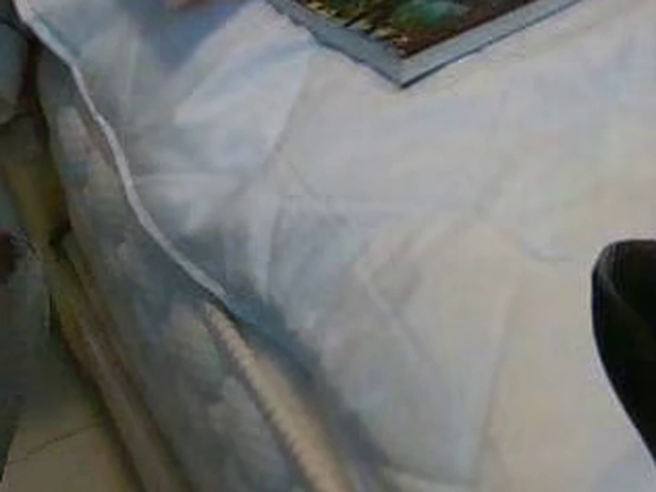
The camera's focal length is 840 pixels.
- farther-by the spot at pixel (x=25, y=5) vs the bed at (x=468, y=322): 24.5 centimetres
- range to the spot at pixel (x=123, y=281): 60.0 centimetres
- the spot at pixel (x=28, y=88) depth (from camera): 71.8 centimetres
